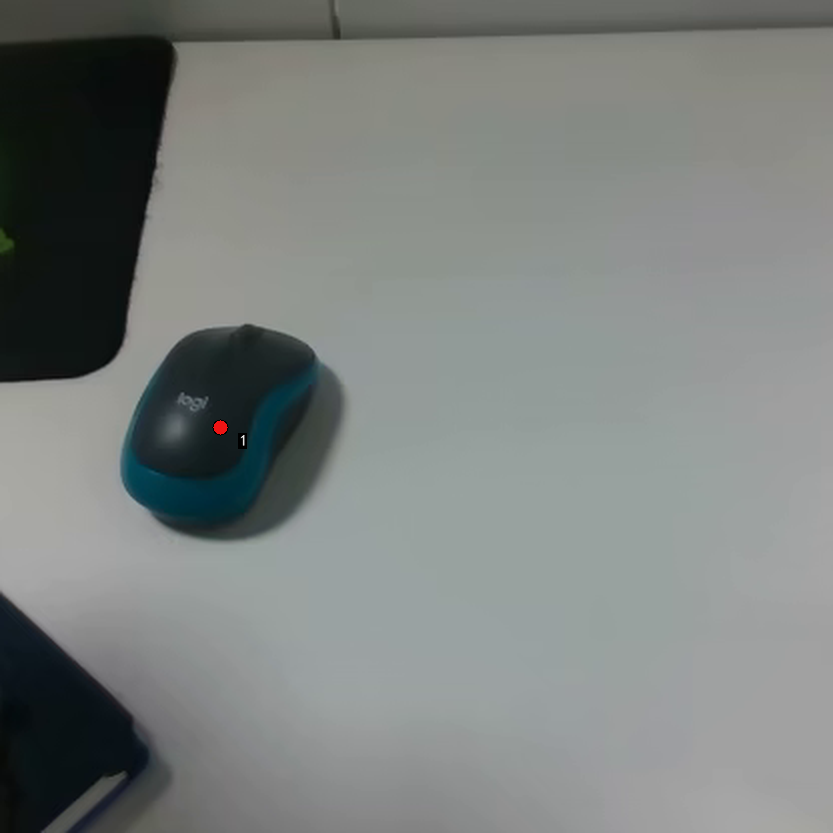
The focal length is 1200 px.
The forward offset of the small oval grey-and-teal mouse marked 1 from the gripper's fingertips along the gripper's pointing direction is 307 millimetres.
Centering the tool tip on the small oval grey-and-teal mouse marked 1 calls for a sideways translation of 79 millimetres to the left.
